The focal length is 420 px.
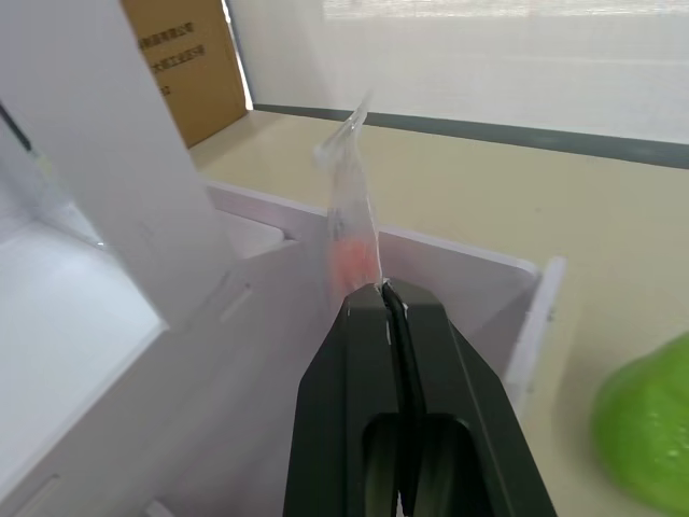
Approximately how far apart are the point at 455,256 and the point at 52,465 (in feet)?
0.486

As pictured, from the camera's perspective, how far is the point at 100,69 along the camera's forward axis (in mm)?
106

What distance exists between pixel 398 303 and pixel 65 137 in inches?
3.59

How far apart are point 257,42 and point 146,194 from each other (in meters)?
0.695

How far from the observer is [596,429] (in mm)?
195

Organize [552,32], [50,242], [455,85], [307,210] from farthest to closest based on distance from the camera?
[455,85], [552,32], [50,242], [307,210]

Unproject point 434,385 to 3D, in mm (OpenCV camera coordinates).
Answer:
(13, 19, 62)

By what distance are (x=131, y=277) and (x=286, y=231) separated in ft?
0.265

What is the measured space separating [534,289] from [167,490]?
6.22 inches

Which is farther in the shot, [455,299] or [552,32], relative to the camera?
[552,32]

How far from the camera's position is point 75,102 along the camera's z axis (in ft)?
0.339

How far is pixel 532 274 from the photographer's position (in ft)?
0.463

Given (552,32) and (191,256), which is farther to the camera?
(552,32)

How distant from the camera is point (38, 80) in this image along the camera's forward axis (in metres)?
0.096

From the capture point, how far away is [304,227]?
19.1 cm

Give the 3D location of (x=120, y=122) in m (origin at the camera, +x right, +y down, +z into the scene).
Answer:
(-0.061, -0.036, 0.114)

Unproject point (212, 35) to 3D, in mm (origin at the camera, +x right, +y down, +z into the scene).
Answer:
(-188, -313, 593)

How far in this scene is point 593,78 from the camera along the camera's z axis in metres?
0.485

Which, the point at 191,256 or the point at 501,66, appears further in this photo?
the point at 501,66

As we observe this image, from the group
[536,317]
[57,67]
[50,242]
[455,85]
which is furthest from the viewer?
[455,85]

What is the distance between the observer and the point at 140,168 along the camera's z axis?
122mm

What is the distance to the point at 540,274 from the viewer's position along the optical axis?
0.141 meters

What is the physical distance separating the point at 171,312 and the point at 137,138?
0.197ft
